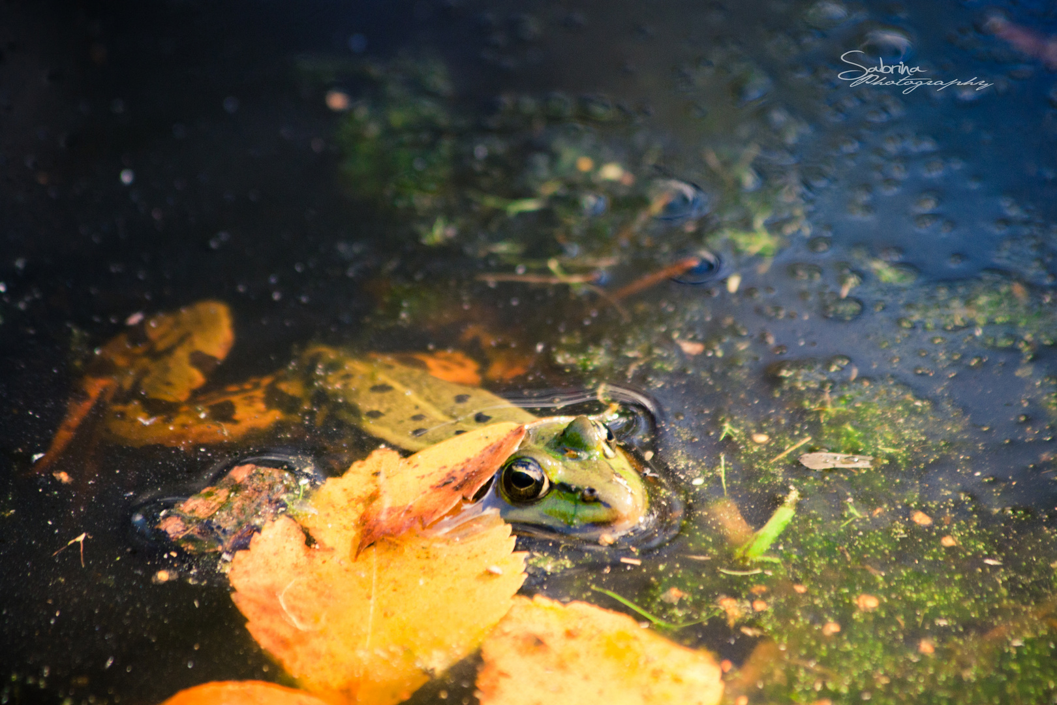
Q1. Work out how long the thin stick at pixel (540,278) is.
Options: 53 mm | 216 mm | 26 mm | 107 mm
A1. 26 mm

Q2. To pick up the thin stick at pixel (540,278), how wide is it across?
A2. 2 mm

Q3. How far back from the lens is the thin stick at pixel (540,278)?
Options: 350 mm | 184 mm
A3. 184 mm

